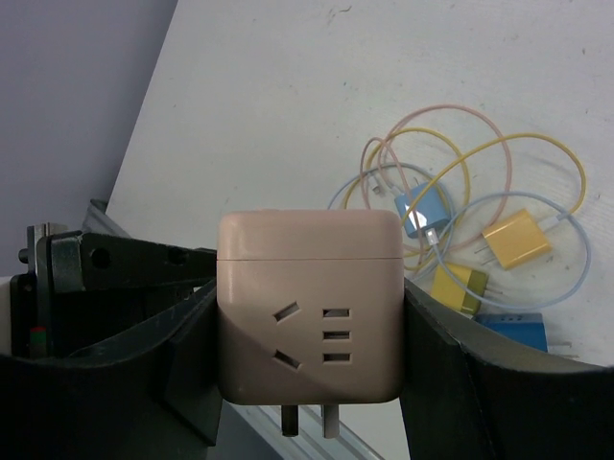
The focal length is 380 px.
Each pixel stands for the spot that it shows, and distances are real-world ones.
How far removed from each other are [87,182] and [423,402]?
2.406ft

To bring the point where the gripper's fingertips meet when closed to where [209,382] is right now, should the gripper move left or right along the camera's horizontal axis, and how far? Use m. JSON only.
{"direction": "left", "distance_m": 0.030}

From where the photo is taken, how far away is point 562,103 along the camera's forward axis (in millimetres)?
335

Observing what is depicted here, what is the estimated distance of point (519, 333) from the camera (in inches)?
11.62

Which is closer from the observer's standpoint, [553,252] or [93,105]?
[553,252]

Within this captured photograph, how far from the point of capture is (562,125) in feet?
1.098

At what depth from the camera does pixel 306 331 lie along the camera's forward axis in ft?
0.355

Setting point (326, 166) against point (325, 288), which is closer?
point (325, 288)

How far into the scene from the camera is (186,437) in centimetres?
9.2

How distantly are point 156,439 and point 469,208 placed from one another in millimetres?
356

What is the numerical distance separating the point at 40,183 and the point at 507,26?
695 millimetres

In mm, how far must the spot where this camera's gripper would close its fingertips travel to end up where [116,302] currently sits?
80

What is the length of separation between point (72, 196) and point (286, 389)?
2.320 feet

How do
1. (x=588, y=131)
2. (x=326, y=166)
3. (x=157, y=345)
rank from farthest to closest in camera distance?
(x=326, y=166) > (x=588, y=131) > (x=157, y=345)

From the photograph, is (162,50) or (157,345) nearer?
(157,345)

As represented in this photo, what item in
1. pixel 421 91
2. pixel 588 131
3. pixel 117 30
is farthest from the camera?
pixel 117 30

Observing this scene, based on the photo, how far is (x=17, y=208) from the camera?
60.5 centimetres

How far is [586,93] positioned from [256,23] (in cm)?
40.8

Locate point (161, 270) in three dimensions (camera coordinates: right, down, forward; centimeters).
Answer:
(-6.3, 1.4, 15.5)

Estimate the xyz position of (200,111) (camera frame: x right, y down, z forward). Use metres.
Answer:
(-0.171, -0.187, 0.566)

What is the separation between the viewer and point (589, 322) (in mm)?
320

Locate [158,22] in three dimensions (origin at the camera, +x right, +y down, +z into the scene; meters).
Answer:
(-0.262, -0.359, 0.627)

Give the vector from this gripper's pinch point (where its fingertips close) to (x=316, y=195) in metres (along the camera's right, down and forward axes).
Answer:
(0.003, -0.067, 0.311)

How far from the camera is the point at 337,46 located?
0.453 metres

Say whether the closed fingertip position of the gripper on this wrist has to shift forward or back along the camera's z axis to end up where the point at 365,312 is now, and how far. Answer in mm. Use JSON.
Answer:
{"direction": "back", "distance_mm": 41}

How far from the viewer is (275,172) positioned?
1.614 ft

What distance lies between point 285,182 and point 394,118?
0.156 m
